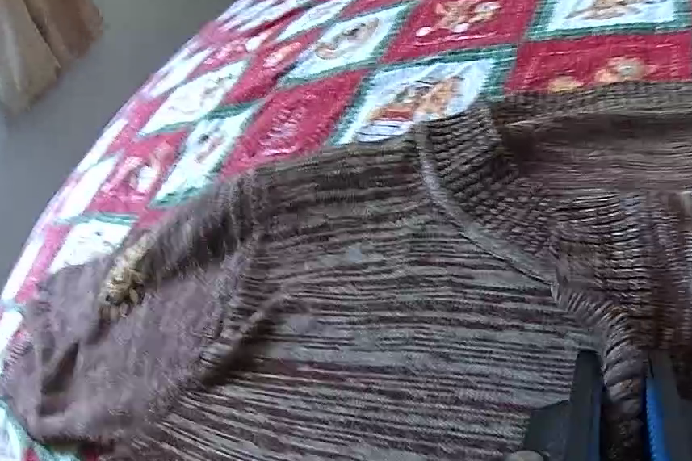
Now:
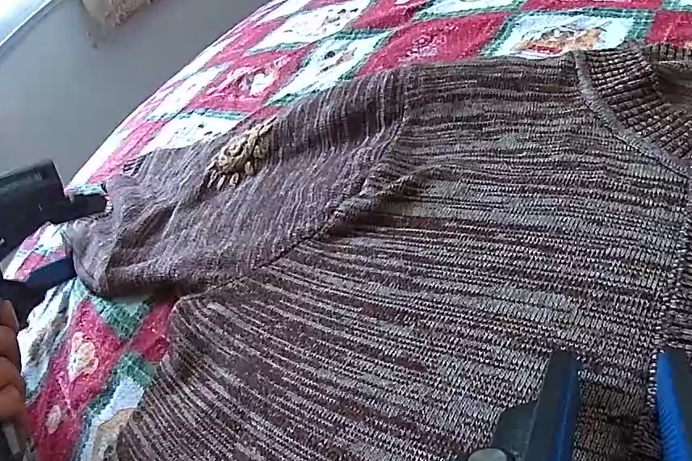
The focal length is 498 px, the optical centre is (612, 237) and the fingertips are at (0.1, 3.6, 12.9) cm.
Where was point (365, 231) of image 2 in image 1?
[233, 378]
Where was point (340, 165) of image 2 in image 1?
[204, 296]
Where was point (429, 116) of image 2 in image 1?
[278, 230]
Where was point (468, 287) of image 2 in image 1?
[327, 447]
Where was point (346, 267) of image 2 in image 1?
[222, 423]
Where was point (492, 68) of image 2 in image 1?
[331, 164]
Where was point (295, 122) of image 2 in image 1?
[164, 243]
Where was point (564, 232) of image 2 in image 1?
[411, 372]
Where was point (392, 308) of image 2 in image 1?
out of view
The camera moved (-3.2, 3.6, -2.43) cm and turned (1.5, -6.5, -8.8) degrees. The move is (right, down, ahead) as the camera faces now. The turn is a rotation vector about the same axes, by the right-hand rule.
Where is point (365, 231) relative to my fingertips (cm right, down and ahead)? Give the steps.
Same point in image 1: (233, 378)
Lens distortion: too large to triangulate
Estimated depth ≈ 17.0 cm
Right of the camera ≈ -9.2 cm
Down from the camera ≈ -0.2 cm
Offset = (right, down, depth) - fingertips = (-9.2, -0.2, 17.0) - (0.1, 3.6, 12.9) = (-9.3, -3.8, 4.1) cm
Would closing now pinch that exact spot? no
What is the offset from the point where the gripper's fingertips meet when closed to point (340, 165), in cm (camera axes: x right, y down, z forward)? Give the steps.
Same point in image 1: (204, 296)
Lens distortion: too large to triangulate
Estimated depth ≈ 20.0 cm
Right of the camera ≈ -12.4 cm
Down from the camera ≈ -3.3 cm
Offset = (right, down, depth) - fingertips = (-12.4, -3.3, 20.0) - (0.1, 3.6, 12.9) = (-12.5, -6.9, 7.1) cm
Would closing now pinch that exact spot? no
